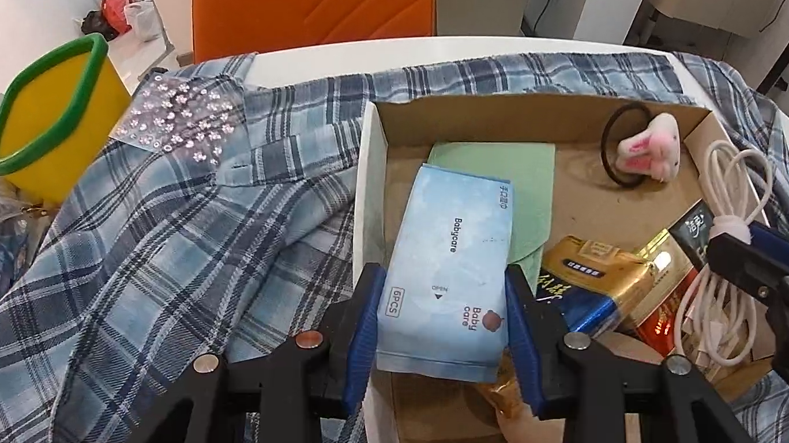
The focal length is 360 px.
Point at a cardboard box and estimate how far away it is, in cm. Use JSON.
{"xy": [435, 440], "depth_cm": 12.9}
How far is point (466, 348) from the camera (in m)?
0.10
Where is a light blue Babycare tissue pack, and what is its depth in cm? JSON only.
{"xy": [441, 305], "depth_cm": 10.5}
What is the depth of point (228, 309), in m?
0.14
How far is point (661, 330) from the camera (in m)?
0.14
